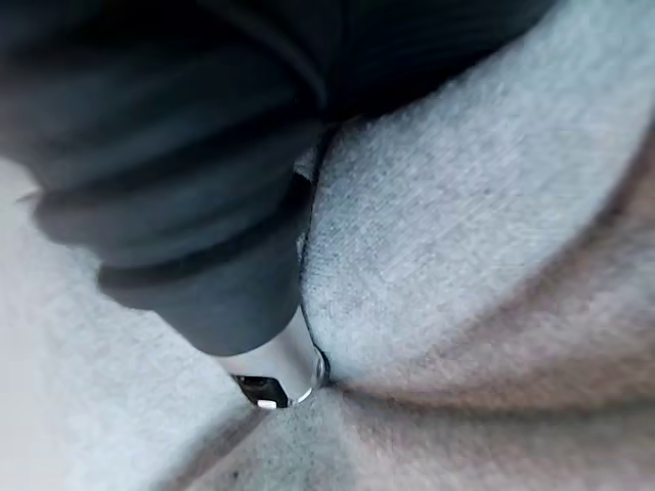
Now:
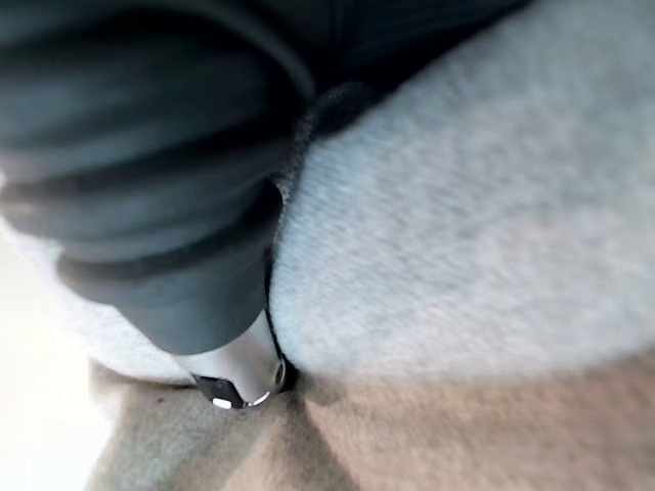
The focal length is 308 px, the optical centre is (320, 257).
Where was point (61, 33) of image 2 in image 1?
on the gripper
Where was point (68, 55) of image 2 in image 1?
on the gripper
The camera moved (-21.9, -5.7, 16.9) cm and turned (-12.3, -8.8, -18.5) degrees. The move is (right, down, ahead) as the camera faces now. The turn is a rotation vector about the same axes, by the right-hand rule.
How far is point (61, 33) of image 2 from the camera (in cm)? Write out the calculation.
Same point in image 1: it moves with the camera, so can't triangulate
Estimated depth: about 5.3 cm
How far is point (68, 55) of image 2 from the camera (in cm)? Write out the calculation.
Same point in image 1: it moves with the camera, so can't triangulate
Estimated depth: about 5.9 cm
